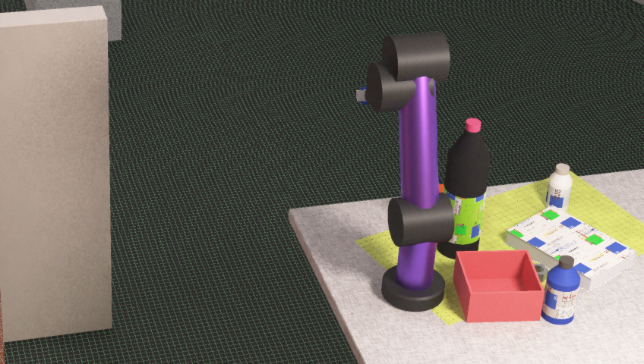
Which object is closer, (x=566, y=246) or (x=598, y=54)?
(x=566, y=246)

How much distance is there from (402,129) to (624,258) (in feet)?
1.964

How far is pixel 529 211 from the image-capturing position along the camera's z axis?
3505 mm

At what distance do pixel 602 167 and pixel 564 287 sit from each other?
207.8cm

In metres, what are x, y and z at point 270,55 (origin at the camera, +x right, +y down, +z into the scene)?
(-0.182, -0.450, 5.639)

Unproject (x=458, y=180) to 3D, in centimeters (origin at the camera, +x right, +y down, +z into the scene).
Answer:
(27.8, -0.2, 323.3)

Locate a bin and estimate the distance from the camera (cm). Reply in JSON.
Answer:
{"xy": [497, 286], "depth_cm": 325.6}

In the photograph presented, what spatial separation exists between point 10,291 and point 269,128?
53.28 inches

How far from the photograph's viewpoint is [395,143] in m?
5.176

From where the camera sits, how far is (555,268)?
123.14 inches

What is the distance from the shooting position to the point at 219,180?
16.166ft

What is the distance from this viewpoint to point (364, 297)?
3201 mm

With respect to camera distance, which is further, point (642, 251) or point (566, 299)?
point (642, 251)

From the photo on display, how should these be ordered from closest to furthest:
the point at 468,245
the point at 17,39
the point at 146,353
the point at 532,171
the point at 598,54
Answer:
the point at 468,245 → the point at 17,39 → the point at 146,353 → the point at 532,171 → the point at 598,54

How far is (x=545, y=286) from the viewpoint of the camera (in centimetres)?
315.2

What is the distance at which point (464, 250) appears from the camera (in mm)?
3321

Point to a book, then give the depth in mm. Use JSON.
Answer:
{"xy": [575, 241], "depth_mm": 3354}

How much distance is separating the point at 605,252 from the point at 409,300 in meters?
0.464

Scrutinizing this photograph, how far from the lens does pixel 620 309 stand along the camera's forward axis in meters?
3.220
